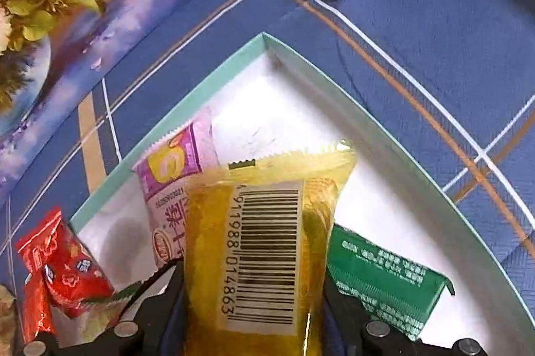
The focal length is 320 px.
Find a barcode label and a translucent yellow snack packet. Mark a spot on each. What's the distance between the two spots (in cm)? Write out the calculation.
Barcode label: pixel (261, 282), depth ≈ 9.0 cm
Translucent yellow snack packet: pixel (261, 219), depth ≈ 9.4 cm
Difference in the image plane ≈ 1.8 cm
Depth difference = 9.4 − 9.0 = 0.4 cm
Straight-line distance = √(difference in the image plane² + depth difference²) = √(1.8² + 0.4²) = 1.8 cm
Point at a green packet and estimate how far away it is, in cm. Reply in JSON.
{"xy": [397, 289], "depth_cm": 10.8}
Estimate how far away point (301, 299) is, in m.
0.087
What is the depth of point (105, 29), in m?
0.273
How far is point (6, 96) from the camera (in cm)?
27.3
